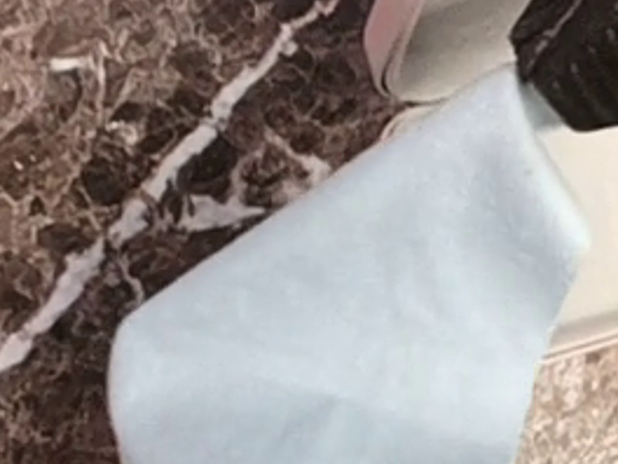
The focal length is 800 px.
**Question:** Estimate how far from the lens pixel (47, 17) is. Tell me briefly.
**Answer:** Estimated at 20.2 centimetres.

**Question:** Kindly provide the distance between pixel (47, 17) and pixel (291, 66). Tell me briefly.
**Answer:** Close to 6.7 centimetres.

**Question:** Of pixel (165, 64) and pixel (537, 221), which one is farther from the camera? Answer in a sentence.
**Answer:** Pixel (165, 64), it's more distant.

